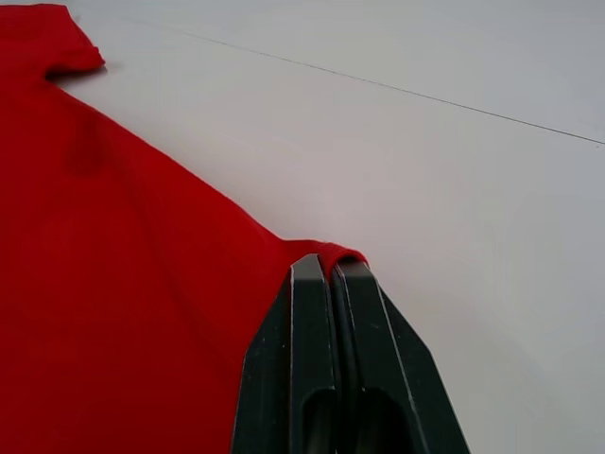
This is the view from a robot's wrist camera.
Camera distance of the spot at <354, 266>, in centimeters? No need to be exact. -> 8 centimeters.
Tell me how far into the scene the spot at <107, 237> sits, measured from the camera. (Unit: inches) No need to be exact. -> 6 inches.
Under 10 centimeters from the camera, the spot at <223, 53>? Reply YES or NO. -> NO.
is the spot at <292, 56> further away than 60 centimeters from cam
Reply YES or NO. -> NO.
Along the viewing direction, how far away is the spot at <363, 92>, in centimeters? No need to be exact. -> 23 centimeters.
